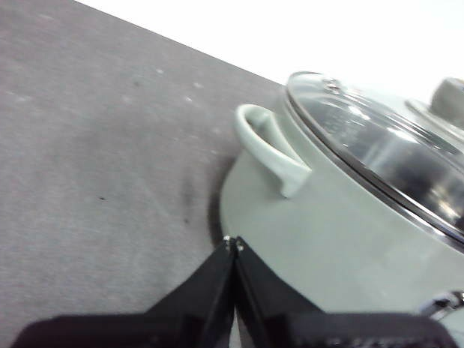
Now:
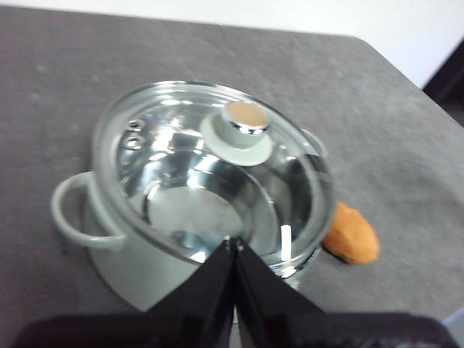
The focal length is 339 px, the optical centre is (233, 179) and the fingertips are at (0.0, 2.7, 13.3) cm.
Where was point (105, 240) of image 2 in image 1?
[291, 162]
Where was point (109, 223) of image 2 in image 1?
[293, 154]
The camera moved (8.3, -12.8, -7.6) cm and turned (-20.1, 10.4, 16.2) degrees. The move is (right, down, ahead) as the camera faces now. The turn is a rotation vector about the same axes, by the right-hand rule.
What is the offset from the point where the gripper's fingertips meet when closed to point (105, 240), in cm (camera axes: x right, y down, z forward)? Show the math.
Same point in image 1: (291, 162)
Lens distortion: small
Without the rotation = (291, 162) rotated by (20.1, -10.4, -16.2) degrees = (206, 29)
Shift in y = 29 - 240 = -211 px
Pixels from centre = 29 - 179 = -150 px
Depth = (focal length * move down - pixels from centre * move ahead) / shift = (339 * (-12.8) - (-150) * (-7.6)) / (-211) = (-4339.2 - 1140) / (-211) = -5479.2 / (-211) = 26.0 cm
Right of the camera = (x - centre x) * depth / focal length = (105 - 233) * 26.0 / 339 = -9.8 cm
Down from the camera = (y - centre y) * depth / focal length = (240 - 179) * 26.0 / 339 = 4.7 cm
Offset = (right, down, depth) - fingertips = (-9.8, 4.7, 26.0) - (0.0, 2.7, 13.3) = (-9.8, 2.0, 12.7) cm
Between the fingers? no
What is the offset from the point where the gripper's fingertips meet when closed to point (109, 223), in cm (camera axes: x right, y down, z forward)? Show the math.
Same point in image 1: (293, 154)
Lens distortion: small
Without the rotation = (293, 154) rotated by (20.1, -10.4, -16.2) degrees = (206, 20)
Shift in y = 20 - 223 = -203 px
Pixels from centre = 20 - 179 = -159 px
Depth = (focal length * move down - pixels from centre * move ahead) / shift = (339 * (-12.8) - (-159) * (-7.6)) / (-203) = (-4339.2 - 1208.4) / (-203) = -5547.6 / (-203) = 27.3 cm
Right of the camera = (x - centre x) * depth / focal length = (109 - 233) * 27.3 / 339 = -10.0 cm
Down from the camera = (y - centre y) * depth / focal length = (223 - 179) * 27.3 / 339 = 3.5 cm
Offset = (right, down, depth) - fingertips = (-10.0, 3.5, 27.3) - (0.0, 2.7, 13.3) = (-10.0, 0.8, 14.0) cm
Between the fingers? no
